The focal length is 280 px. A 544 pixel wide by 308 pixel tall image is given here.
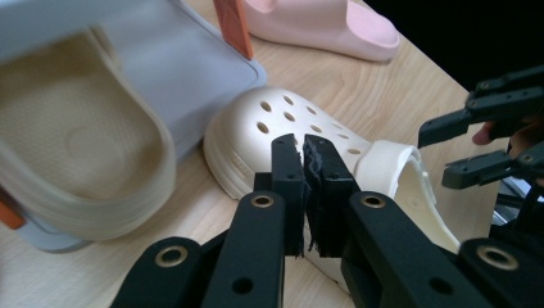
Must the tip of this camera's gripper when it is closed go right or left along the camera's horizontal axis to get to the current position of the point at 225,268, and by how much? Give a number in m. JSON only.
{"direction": "left", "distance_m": 0.019}

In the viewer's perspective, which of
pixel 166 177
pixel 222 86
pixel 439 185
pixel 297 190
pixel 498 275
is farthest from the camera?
pixel 439 185

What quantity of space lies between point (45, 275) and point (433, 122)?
287 millimetres

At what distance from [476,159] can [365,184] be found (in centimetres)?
8.7

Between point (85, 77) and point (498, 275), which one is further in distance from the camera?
point (85, 77)

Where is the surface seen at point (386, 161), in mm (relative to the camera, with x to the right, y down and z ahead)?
(72, 4, 174)

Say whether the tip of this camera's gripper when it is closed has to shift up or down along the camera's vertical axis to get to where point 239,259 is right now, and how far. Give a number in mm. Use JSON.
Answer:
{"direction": "down", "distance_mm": 18}

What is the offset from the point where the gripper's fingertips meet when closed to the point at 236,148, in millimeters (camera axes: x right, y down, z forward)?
(-35, -6, 88)

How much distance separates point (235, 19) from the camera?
0.897ft

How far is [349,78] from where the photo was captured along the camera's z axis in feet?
1.195

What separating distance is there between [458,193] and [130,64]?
1.268ft

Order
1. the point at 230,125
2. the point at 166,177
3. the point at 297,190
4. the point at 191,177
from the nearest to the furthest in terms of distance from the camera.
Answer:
the point at 297,190
the point at 166,177
the point at 230,125
the point at 191,177

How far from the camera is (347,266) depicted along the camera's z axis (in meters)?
0.077

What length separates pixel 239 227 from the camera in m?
0.062

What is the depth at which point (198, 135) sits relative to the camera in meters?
0.242

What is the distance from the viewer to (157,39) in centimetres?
27.1

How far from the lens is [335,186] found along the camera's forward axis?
76 millimetres

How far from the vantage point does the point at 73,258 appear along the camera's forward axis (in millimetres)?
177

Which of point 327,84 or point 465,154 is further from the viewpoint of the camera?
point 465,154

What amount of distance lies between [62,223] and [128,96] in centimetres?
8.0

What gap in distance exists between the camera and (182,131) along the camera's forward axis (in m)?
0.238

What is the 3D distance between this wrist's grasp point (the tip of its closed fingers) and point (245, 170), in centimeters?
9.7

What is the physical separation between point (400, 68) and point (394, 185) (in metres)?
0.319

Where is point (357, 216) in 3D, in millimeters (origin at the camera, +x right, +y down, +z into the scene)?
(20, 15, 66)

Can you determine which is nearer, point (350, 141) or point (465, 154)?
point (350, 141)

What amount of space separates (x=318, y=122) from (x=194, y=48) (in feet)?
0.510

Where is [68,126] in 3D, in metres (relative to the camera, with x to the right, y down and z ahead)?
(-0.127, -0.017, 0.172)
